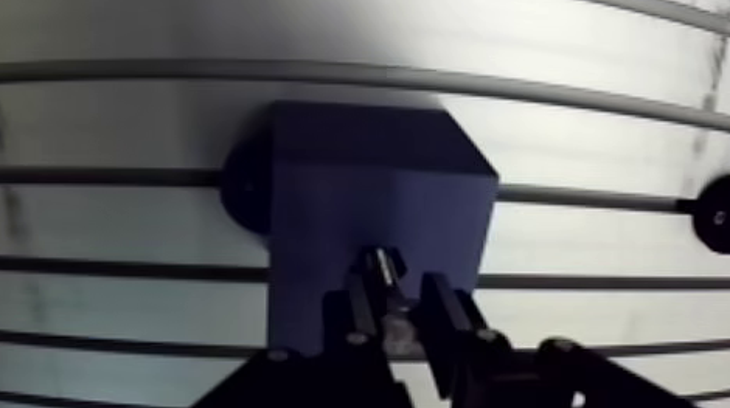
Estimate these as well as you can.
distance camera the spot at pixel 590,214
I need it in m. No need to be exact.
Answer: Approx. 0.29m
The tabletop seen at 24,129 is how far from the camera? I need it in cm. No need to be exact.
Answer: Approx. 23cm
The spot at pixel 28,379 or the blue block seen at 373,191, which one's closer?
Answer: The blue block seen at 373,191
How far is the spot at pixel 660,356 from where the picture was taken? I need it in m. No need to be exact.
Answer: Approx. 0.35m
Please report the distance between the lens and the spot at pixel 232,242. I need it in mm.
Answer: Approx. 273mm
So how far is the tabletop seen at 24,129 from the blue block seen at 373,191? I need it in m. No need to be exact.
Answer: Approx. 0.16m
